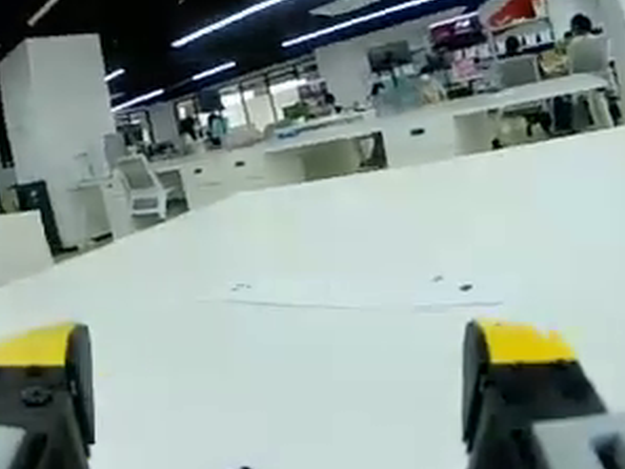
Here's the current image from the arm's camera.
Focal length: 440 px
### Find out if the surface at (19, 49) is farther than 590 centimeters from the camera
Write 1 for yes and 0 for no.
0

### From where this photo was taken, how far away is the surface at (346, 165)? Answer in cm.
339.5 centimeters

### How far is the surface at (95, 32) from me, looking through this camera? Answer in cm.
446.4 centimeters

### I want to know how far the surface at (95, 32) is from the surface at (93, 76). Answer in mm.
588 millimeters

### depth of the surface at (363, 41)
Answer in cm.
427.1 centimeters

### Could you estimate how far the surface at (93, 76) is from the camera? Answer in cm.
447.3 centimeters

